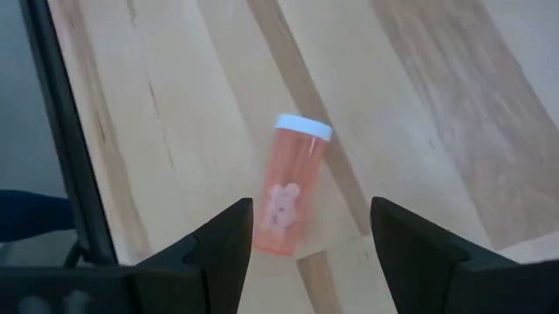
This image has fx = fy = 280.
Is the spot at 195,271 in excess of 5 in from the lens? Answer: No.
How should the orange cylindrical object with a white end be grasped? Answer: Gently, across its narrow sides.
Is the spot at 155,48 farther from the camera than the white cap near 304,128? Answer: Yes.
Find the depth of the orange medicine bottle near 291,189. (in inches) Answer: 5.8 in from the camera.
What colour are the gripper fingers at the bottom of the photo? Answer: The gripper fingers are black.
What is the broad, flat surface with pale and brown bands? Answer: It is a wooden tabletop.
